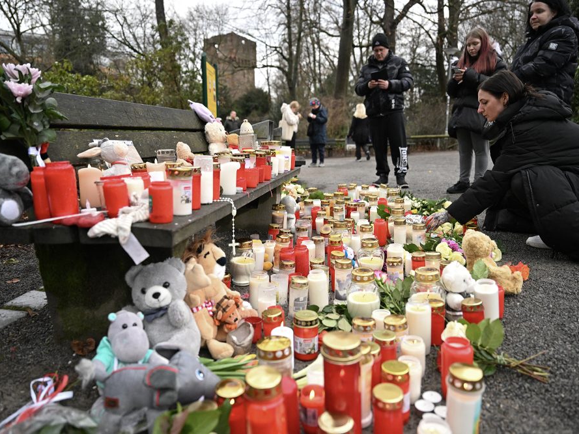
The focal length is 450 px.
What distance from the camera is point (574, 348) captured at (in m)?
2.05

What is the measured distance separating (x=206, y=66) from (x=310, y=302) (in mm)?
5795

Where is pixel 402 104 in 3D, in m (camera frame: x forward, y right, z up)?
(6.00, 1.51, 1.50)

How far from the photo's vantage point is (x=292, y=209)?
15.0 ft

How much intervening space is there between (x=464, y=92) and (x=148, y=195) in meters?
4.51

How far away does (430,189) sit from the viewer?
6497mm

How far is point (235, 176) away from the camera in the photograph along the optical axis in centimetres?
277

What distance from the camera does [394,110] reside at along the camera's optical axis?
5.92 m

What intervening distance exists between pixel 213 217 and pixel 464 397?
1334 mm

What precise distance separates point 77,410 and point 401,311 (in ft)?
5.03

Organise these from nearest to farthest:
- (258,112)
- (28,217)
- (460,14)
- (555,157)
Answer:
(28,217) → (555,157) → (460,14) → (258,112)

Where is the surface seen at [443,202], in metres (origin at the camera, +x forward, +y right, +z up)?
(4.96, 1.71, 0.16)

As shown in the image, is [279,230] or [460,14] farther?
[460,14]

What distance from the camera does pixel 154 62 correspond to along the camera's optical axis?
1027 cm

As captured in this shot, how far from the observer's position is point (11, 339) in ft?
7.51

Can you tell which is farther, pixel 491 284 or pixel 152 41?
pixel 152 41

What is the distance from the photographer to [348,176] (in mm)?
8635

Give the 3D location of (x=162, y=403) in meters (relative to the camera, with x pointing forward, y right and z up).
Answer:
(1.43, -0.40, -0.59)

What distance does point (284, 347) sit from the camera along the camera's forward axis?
1.55 meters

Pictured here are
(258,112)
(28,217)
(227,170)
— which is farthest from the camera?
(258,112)

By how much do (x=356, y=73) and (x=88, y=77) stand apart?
51.1 feet

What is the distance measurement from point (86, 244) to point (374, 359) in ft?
4.36

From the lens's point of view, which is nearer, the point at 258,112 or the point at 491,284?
the point at 491,284
